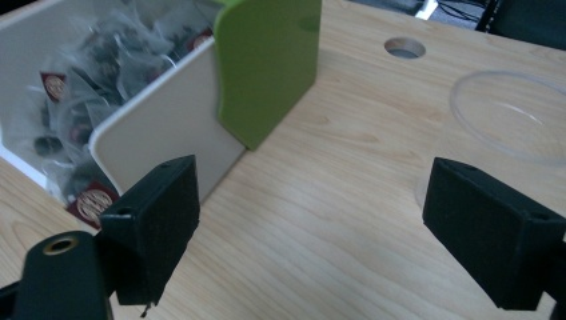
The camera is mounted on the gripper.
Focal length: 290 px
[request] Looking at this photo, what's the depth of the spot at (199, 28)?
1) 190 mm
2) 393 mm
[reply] 1) 190 mm
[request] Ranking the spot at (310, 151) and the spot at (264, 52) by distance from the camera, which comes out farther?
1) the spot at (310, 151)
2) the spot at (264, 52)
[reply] 1) the spot at (310, 151)
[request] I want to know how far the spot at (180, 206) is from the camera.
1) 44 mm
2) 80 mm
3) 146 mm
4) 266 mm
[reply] 2) 80 mm
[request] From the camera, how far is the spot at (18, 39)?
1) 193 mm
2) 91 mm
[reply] 1) 193 mm
